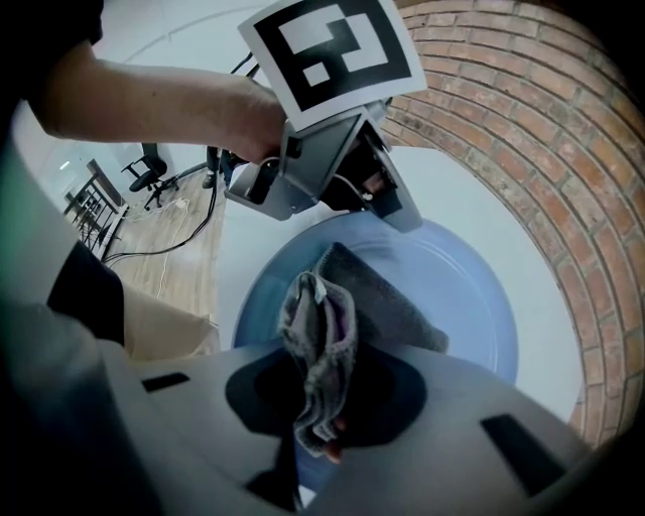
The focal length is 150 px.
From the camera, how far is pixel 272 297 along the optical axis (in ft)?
0.400

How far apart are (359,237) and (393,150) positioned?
0.338 metres

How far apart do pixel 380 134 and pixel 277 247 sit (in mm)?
151

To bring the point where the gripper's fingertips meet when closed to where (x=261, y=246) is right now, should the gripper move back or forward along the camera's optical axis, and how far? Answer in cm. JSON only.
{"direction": "forward", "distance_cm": 7.0}

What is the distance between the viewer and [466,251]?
0.431ft

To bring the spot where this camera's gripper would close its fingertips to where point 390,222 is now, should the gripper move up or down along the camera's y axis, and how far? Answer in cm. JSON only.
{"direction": "up", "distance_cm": 8.4}

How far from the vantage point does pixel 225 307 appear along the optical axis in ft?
0.456

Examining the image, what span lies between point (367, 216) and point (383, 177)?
5.5cm

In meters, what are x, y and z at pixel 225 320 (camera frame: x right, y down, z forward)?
(-0.103, 0.066, 0.132)

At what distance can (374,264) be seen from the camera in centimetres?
16.0

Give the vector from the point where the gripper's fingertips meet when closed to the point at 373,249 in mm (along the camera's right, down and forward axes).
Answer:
(58, -61, 54)

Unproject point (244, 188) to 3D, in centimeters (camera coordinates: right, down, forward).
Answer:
(-7.0, -5.8, 11.5)

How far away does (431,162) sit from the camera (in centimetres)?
31.2

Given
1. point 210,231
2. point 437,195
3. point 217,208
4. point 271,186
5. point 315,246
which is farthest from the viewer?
point 217,208

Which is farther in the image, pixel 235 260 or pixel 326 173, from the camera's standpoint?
pixel 235 260

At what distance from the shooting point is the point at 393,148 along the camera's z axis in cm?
33.4

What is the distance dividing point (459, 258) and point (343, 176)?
15.2cm

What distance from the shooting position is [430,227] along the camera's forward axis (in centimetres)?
14.4

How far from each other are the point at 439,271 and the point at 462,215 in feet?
0.539

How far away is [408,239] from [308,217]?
127 millimetres

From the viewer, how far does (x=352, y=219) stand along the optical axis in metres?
0.145

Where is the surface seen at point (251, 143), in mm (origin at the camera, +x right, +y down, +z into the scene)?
(-51, -77, 84)

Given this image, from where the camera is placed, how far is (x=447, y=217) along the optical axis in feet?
0.691

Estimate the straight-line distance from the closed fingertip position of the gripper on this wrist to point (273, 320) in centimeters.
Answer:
4.1

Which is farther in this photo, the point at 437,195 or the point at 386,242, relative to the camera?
the point at 437,195

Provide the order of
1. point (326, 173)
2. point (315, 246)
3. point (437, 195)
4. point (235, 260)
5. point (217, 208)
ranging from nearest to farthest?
point (326, 173)
point (315, 246)
point (235, 260)
point (437, 195)
point (217, 208)

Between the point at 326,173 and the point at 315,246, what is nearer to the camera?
the point at 326,173
